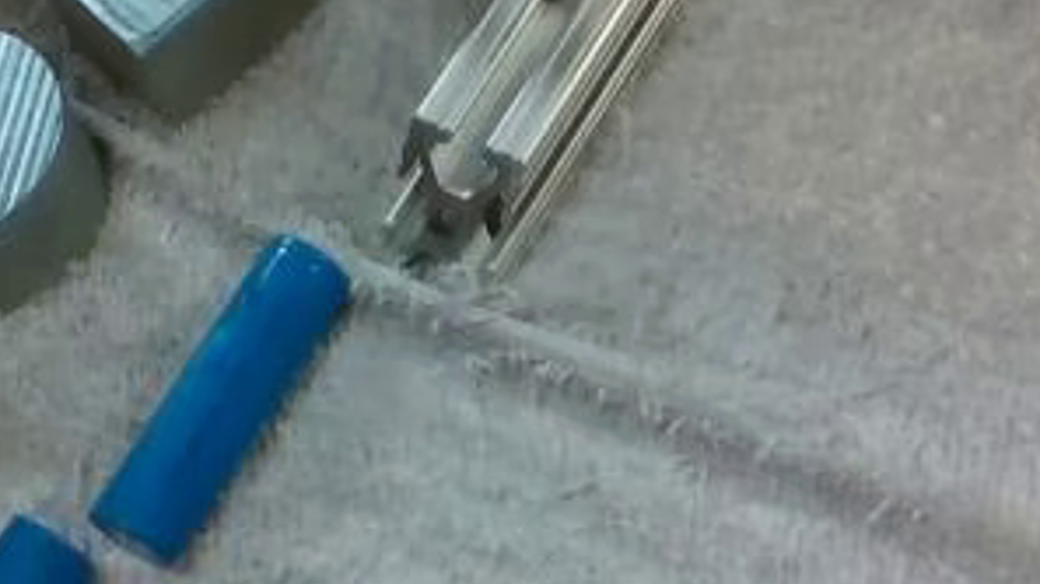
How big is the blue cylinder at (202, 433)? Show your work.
Actual span ≈ 6.6 cm
Edge pixels: (130, 545), (321, 252)
Span in pixels = √((321 - 130)² + (545 - 252)²) = 350 px
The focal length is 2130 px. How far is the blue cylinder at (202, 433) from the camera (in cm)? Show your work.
Distance = focal length × actual span / span in pixels = 2130 × 6.6 / 350 = 40.2 cm
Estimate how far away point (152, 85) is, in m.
0.420
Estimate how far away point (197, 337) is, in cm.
41.0
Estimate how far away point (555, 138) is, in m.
0.392
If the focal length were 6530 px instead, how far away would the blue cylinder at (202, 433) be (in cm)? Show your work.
Distance = focal length × actual span / span in pixels = 6530 × 6.6 / 350 = 123.1 cm
